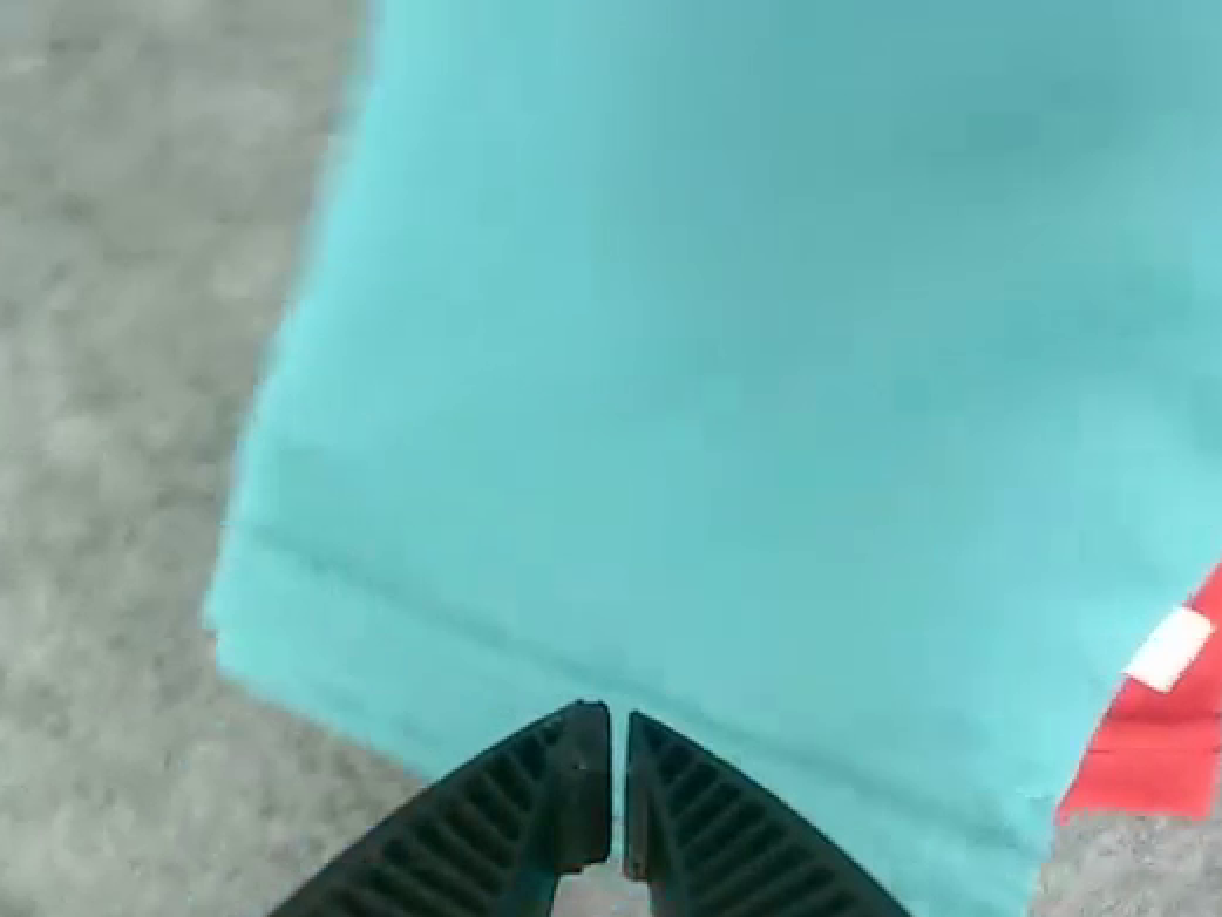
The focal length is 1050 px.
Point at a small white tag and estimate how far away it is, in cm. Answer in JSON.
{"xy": [1185, 632], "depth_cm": 16.7}
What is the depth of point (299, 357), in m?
0.163
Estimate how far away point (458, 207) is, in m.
0.151
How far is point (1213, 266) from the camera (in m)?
0.143
